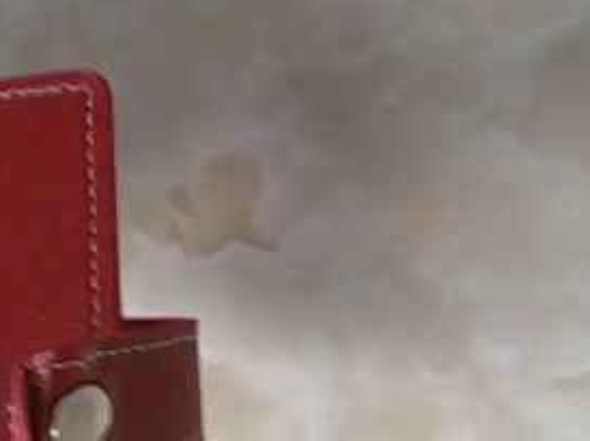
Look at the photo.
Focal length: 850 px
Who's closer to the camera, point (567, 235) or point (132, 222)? point (567, 235)
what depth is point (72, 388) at around 4.8 inches
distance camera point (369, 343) around 7.6 inches
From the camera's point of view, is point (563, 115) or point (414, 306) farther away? point (414, 306)
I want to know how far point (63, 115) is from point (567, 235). around 3.7 inches
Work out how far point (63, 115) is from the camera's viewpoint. around 5.5 inches
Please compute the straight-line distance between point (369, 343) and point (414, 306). around 0.6 inches
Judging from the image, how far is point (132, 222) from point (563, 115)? around 5.7 inches
